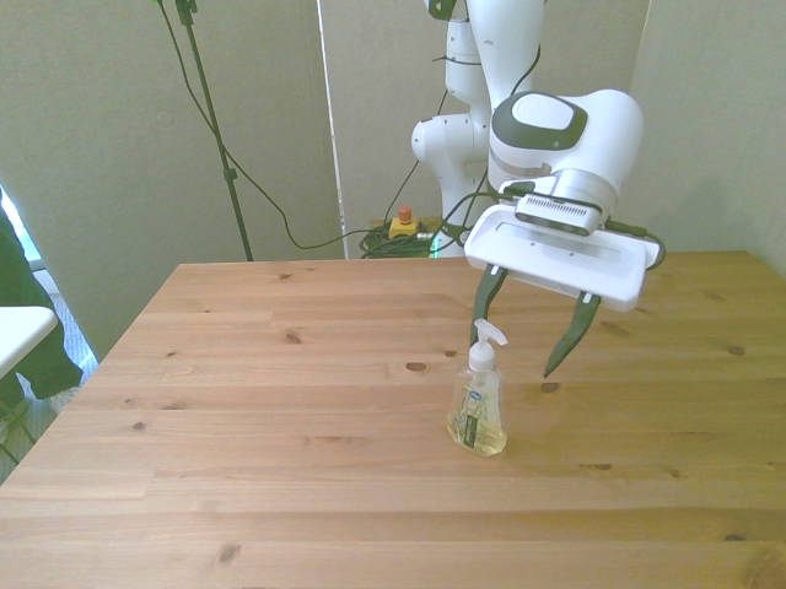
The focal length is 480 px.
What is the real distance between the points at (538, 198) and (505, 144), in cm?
7.8
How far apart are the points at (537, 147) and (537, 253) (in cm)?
12.3
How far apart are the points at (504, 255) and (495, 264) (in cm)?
1.4
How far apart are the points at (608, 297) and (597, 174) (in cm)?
13.9
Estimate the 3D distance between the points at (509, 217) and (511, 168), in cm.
7.0
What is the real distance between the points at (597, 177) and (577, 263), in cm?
10.0
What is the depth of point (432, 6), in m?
0.806
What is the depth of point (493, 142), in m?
0.585
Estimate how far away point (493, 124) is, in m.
0.577
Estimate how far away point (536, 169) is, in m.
0.589
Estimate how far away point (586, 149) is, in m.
0.545
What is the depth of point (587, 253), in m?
0.523
